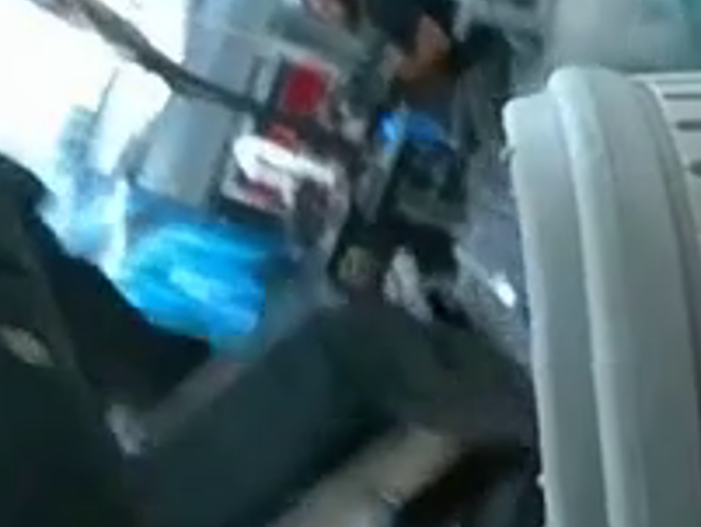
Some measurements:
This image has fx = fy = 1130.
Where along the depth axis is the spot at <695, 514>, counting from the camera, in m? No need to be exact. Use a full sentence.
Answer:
The depth of the spot at <695, 514> is 0.07 meters.
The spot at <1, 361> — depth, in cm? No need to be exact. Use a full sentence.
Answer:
The spot at <1, 361> has a depth from the camera of 17 centimeters.
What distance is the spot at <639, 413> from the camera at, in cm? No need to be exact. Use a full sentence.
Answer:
The range from the camera to the spot at <639, 413> is 7 centimeters.
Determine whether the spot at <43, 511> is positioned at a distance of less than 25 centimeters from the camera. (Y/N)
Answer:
Y.
